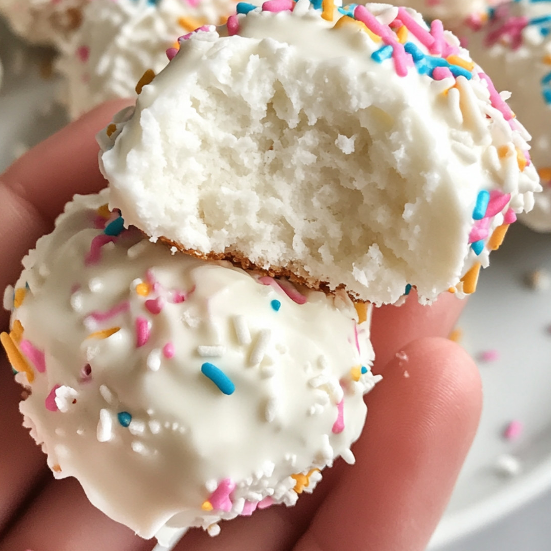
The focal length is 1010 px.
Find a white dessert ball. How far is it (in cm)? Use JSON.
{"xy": [325, 151], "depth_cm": 13.6}
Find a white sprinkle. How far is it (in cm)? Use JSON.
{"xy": [260, 346], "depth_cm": 13.8}
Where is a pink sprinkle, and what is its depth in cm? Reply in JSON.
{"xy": [110, 312], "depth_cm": 14.1}
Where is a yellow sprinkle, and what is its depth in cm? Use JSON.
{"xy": [15, 356], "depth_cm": 14.6}
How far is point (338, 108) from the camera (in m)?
0.131
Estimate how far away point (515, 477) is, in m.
0.187
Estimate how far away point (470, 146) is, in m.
0.130
